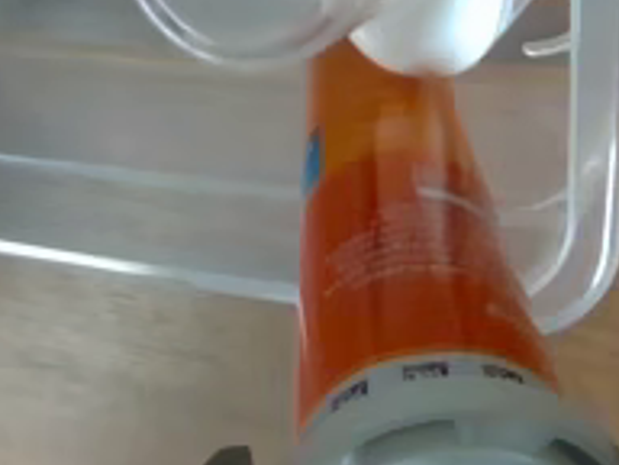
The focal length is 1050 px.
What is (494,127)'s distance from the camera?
10.22 inches

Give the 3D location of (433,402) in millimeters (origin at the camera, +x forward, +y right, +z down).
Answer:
(85, 10, 13)

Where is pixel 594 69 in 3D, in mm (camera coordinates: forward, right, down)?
(142, 40, -23)

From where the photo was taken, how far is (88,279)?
35.4 cm

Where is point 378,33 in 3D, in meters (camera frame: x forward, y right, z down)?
(0.144, 0.010, -0.028)

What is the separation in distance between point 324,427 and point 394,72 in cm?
7.1

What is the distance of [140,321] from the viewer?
352mm

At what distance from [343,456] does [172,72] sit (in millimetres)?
229

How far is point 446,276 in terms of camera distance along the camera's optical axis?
0.101 m

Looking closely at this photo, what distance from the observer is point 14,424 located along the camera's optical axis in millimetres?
406

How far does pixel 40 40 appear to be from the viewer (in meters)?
0.315

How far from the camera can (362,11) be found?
0.114 m

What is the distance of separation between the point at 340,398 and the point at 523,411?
0.015m

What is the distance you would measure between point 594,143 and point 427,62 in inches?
1.05

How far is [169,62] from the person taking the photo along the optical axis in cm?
29.8

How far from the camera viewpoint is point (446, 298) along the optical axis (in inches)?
3.84
